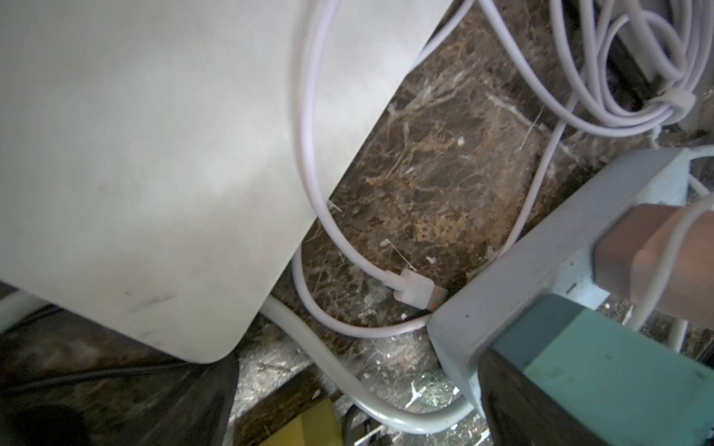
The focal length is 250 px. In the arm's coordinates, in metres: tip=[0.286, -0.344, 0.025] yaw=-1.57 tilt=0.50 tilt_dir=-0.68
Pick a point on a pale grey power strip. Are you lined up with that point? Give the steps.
Pale grey power strip: at (546, 264)
Spot straight below the gripper: (340, 338)
Offset right in the picture ≈ 0.084 m
Offset up in the picture ≈ 0.032 m
Picture right, in the arm's axes = (cos(yaw), sin(yaw)) = (cos(-1.57), sin(-1.57)) = (0.001, -1.000)
Picture up, in the arm's axes = (-sin(yaw), cos(yaw)) = (1.000, 0.001)
Move = offset right × picture right + offset up × picture up = 0.084 × (0.001, -1.000) + 0.032 × (1.000, 0.001) = (0.032, -0.084) m
Target = tip + move = (0.286, -0.344) + (0.032, -0.084) = (0.318, -0.428) m
Length of the move = √(0.032² + (-0.084)²) = 0.090 m
Lined up (within 0.02 m)? 0.090 ≥ 0.02, so no
